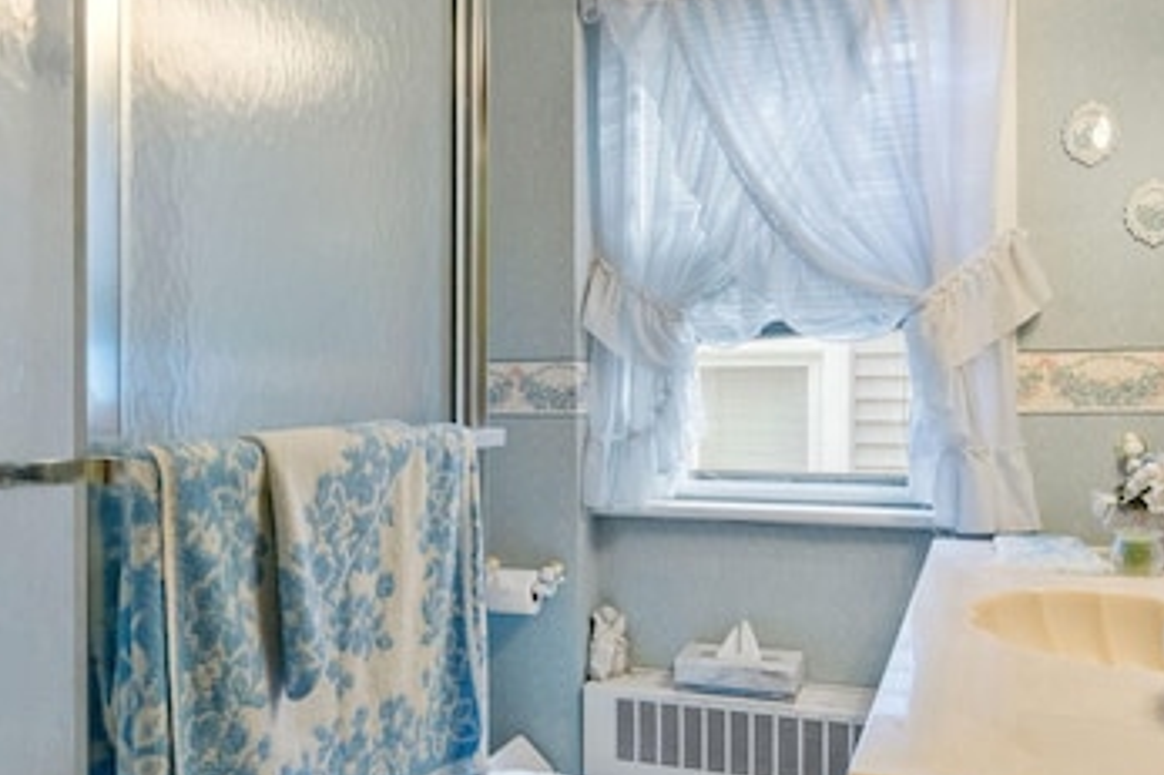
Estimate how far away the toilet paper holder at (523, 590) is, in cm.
212.7
